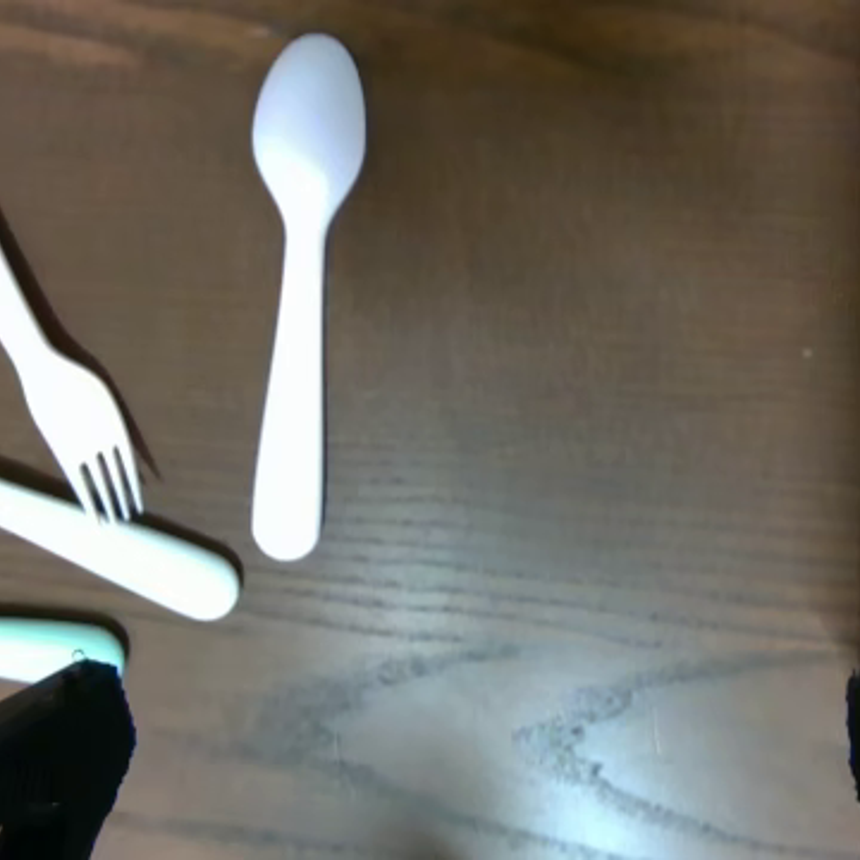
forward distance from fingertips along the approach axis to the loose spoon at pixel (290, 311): 16.2 centimeters.
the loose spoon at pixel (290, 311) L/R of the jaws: Left.
